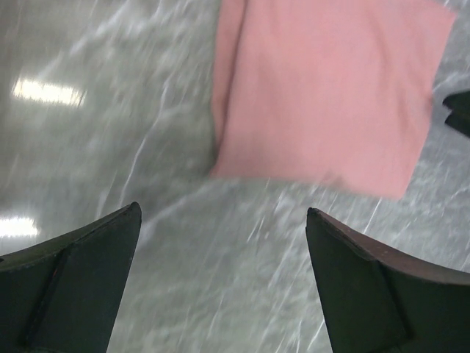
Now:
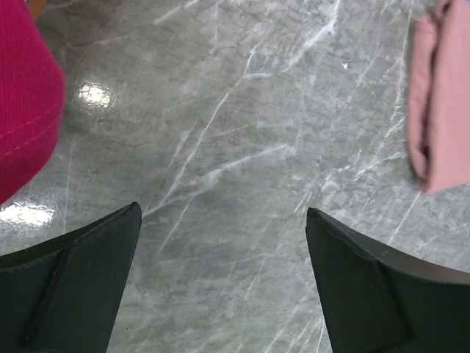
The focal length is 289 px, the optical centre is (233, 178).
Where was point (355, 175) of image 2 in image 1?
[311, 188]
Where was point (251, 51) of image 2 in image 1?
[164, 85]
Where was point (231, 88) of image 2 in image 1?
[148, 132]
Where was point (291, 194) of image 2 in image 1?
[241, 224]
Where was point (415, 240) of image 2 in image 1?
[387, 233]
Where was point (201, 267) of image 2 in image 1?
[153, 319]
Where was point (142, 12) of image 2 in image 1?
[16, 72]
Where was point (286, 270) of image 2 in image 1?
[249, 298]
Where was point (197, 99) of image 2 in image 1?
[110, 154]
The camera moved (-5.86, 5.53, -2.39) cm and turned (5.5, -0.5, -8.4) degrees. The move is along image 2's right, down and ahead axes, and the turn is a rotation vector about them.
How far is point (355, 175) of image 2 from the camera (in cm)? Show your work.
Same point in image 1: (311, 188)
Lens distortion: small
Without the rotation = (311, 188) rotated by (-5.5, 0.5, 8.4) degrees = (310, 228)
Shift in y = 228 - 175 = 53 px
Pixels from centre = 228 - 178 = 50 px
Depth = (focal length * move down - pixels from centre * move ahead) / shift = (289 * 5.53 - 50 * (-2.39)) / 53 = (1598.17 - (-119.5)) / 53 = 1717.67 / 53 = 32.4 cm
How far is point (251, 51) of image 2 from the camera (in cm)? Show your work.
Same point in image 1: (164, 85)
Lens distortion: small
Without the rotation = (164, 85) rotated by (-5.5, 0.5, 8.4) degrees = (180, 106)
Shift in x = 180 - 251 = -71 px
Pixels from centre = 180 - 233 = -53 px
Depth = (focal length * move right - pixels from centre * move ahead) / shift = (289 * (-5.86) - (-53) * (-2.39)) / (-71) = (-1693.54 - 126.67) / (-71) = -1820.21 / (-71) = 25.6 cm
